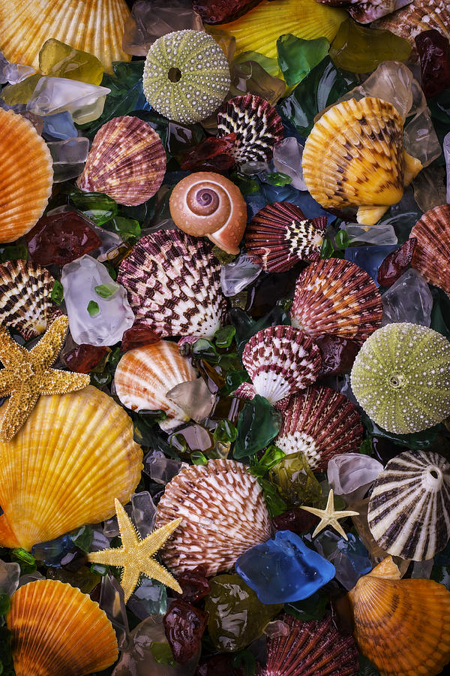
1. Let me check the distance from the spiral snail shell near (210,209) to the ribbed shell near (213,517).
Approx. 0.122 metres
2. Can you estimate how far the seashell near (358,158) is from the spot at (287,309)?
Approx. 0.068 metres
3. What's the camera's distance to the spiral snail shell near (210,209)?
Approx. 0.360 metres
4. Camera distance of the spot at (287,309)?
Approx. 0.381 metres
